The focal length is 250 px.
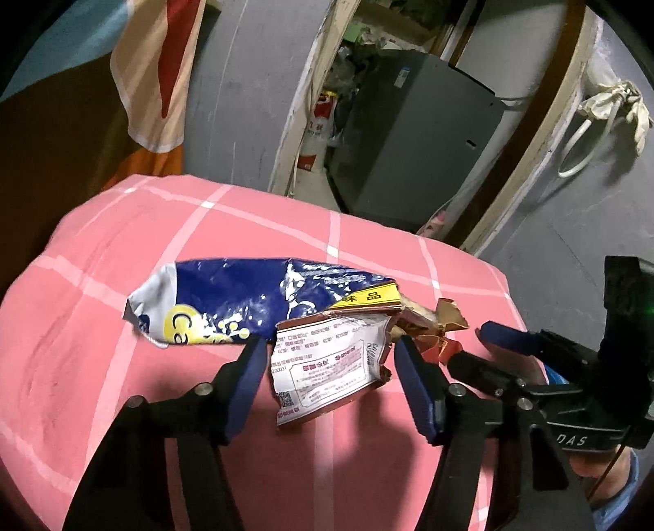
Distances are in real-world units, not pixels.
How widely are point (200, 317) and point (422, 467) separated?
0.146 metres

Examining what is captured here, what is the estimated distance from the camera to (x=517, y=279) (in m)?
0.728

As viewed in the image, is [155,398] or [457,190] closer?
[155,398]

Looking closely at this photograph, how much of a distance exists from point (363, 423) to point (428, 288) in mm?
140

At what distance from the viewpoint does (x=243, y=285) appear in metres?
0.121

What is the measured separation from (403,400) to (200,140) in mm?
583

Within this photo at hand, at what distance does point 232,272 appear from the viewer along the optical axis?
4.80 inches

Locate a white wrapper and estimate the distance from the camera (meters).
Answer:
(331, 363), 0.113 meters

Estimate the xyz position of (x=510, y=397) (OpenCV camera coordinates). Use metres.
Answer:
(0.096, 0.064, 0.094)

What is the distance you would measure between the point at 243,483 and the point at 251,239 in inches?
5.89

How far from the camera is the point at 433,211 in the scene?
1.144 meters

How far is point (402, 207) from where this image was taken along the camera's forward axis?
3.640 feet

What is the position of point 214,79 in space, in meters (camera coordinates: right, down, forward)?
(-0.228, -0.390, 0.347)

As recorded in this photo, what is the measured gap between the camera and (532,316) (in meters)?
0.639

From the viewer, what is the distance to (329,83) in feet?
3.756

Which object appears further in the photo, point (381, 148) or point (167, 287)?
point (381, 148)

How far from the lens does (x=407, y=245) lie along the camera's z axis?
0.838 feet

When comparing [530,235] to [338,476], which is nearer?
[338,476]
